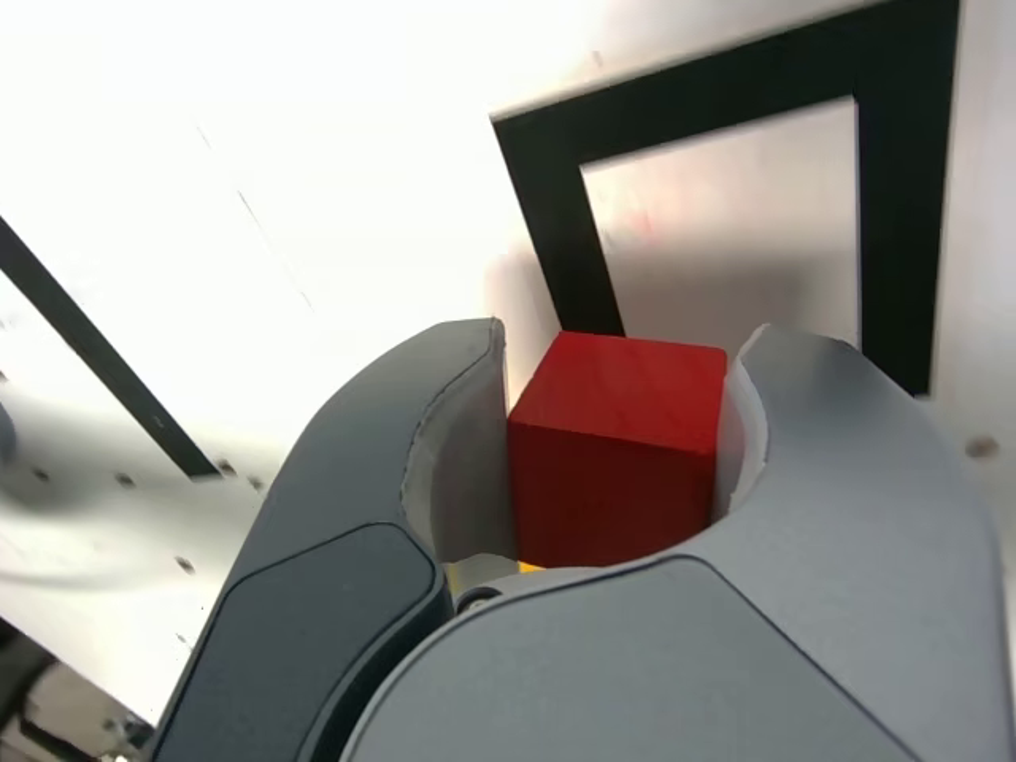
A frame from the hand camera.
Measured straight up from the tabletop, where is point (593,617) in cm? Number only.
12.1

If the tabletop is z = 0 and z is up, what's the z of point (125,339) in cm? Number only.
0.0

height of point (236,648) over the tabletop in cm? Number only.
12.8

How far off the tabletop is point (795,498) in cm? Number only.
10.3

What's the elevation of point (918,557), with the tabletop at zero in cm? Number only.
11.0

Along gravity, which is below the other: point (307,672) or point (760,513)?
point (760,513)

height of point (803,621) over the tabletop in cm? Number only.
11.9

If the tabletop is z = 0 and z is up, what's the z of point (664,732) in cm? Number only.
13.1

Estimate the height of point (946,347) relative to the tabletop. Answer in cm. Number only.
0.0

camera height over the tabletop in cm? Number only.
15.4

